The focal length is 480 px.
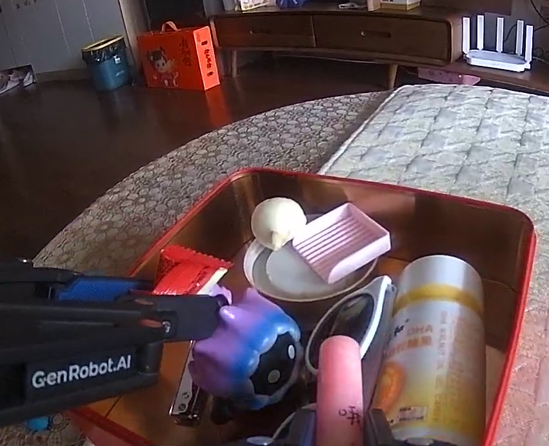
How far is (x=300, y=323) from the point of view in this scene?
0.24 meters

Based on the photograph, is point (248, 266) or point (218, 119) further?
point (218, 119)

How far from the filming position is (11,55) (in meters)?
3.75

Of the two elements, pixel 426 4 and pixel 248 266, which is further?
pixel 426 4

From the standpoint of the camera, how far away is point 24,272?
17.9 cm

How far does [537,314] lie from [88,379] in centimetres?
23.6

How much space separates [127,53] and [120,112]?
561mm

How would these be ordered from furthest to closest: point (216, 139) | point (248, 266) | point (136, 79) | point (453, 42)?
1. point (136, 79)
2. point (453, 42)
3. point (216, 139)
4. point (248, 266)

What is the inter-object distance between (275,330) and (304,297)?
1.86 inches

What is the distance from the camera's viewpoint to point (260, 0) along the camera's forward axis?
2.08 metres

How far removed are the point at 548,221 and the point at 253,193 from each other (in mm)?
210

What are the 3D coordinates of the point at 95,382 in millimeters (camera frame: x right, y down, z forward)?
(-48, 40, 116)

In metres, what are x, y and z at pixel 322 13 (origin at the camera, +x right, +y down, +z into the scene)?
(0.166, -0.843, 1.797)

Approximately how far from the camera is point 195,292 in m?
0.19

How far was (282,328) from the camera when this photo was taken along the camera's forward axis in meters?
0.21

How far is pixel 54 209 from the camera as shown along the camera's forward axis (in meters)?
1.64

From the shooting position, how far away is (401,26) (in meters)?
1.62

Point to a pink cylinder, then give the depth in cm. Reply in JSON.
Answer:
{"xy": [342, 385], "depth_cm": 14.4}
